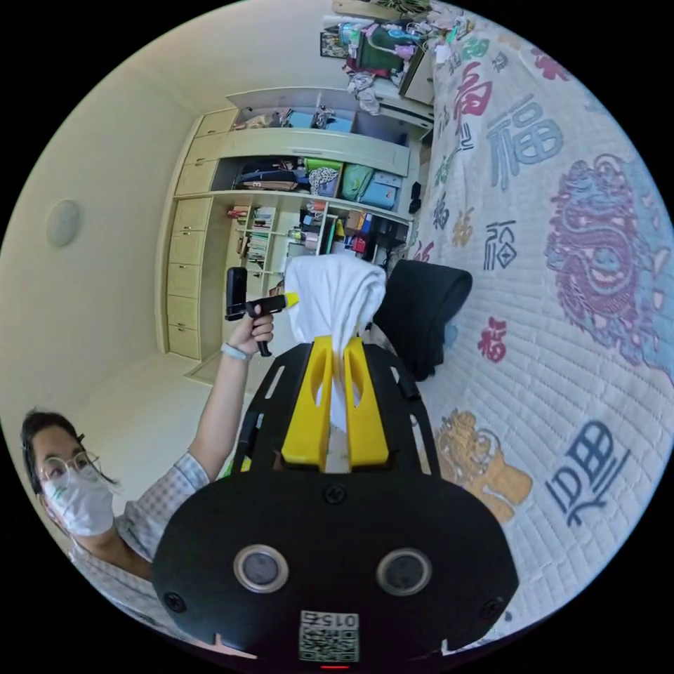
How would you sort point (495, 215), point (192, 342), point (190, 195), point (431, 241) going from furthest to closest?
point (192, 342), point (190, 195), point (431, 241), point (495, 215)

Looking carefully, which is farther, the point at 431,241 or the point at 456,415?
the point at 431,241

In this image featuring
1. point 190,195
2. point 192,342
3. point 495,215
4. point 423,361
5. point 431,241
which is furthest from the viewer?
point 192,342

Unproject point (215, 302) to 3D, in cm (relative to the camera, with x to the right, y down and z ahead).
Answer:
(-148.6, -48.2, 211.0)

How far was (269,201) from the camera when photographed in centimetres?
158.0

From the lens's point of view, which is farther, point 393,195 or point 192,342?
point 192,342

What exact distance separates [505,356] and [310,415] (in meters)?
0.179

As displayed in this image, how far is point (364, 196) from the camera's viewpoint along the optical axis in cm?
148.3

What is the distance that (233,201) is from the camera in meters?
1.616

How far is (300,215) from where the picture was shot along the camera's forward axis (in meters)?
1.785

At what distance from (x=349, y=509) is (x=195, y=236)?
2461mm

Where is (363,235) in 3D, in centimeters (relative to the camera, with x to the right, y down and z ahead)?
(23.5, -97.2, 164.6)

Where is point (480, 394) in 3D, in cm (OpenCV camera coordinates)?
(14.5, 5.4, 16.5)

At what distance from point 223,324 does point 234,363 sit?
92.68 inches

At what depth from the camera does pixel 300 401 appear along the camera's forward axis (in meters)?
0.077

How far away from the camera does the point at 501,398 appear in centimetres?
13.6

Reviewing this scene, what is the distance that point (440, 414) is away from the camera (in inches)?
8.87

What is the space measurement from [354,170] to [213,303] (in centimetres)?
207.9

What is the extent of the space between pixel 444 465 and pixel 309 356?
0.726 feet

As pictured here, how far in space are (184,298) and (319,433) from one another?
254.4 centimetres

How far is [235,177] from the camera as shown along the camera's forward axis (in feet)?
4.619

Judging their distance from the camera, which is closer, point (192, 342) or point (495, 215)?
point (495, 215)

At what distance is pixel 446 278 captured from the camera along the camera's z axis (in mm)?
217
